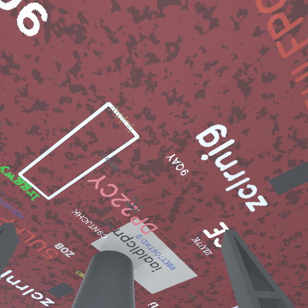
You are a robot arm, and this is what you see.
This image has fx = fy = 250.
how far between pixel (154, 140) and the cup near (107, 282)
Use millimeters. around 163 mm
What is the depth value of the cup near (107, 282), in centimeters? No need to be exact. around 26 cm
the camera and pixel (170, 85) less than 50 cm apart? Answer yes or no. yes
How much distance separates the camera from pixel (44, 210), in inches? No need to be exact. around 11 in
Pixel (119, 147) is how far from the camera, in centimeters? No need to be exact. around 23 cm
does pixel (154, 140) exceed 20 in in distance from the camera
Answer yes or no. no
